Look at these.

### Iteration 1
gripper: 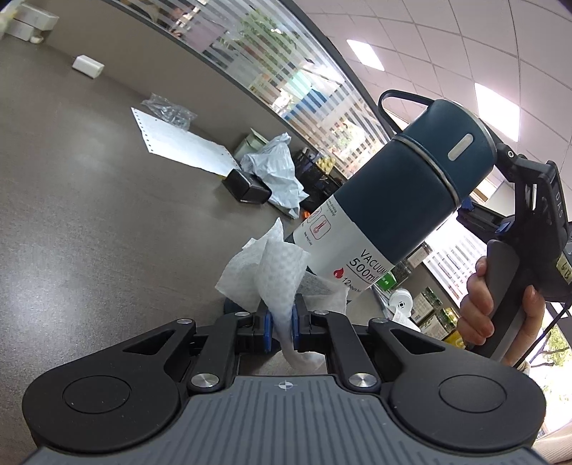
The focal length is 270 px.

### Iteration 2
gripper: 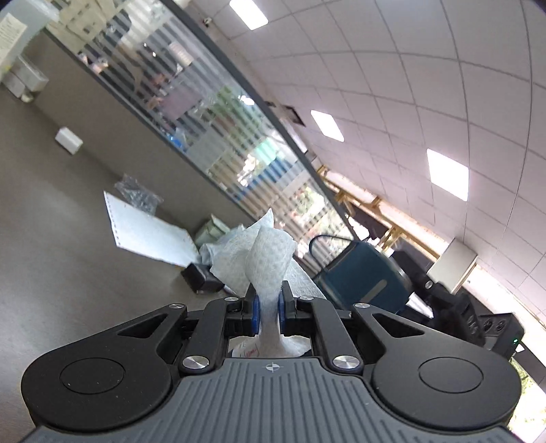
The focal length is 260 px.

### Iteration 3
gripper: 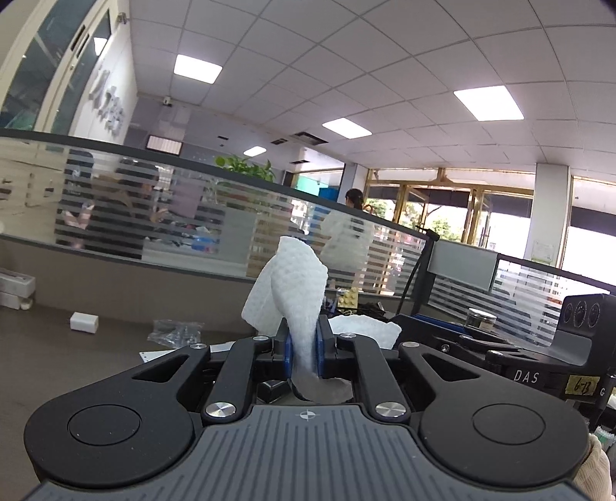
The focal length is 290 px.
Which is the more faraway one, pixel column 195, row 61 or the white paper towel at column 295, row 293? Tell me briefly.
Pixel column 195, row 61 is the farther one.
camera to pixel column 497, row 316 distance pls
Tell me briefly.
Somewhere near 0.64 meters.
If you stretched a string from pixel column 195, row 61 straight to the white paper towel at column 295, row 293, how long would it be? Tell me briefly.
3.52 meters or so.
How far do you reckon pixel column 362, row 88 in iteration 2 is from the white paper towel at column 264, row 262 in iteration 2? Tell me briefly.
I get 3.26 meters.
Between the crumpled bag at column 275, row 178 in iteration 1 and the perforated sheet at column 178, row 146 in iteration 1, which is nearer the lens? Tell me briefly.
That would be the perforated sheet.
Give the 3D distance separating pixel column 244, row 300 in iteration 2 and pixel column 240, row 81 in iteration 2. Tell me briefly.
Best guess: 0.50 meters.
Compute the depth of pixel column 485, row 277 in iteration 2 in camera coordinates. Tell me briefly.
2.76 meters.
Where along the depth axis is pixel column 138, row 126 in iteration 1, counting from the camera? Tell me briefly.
That's 0.30 meters.
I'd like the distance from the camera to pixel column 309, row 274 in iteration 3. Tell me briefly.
0.13 meters or so.
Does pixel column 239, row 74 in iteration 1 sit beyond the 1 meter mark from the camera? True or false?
false
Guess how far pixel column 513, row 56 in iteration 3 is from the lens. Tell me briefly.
I'd say 1.21 meters.
